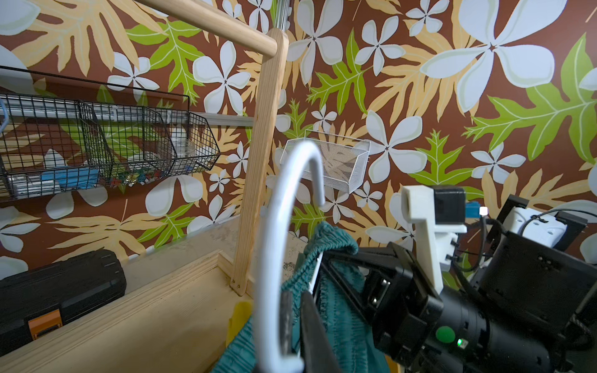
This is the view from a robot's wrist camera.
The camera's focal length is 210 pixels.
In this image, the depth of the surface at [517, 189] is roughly 0.52 m.
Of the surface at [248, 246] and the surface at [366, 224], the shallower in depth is the surface at [248, 246].
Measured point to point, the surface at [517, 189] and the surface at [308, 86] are 0.67 m apart.
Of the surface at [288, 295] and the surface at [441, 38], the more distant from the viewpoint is the surface at [441, 38].
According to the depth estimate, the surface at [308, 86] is 0.78 m from the camera.
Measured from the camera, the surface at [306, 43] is 0.76 m away.
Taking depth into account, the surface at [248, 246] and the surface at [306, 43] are 0.69 m apart.
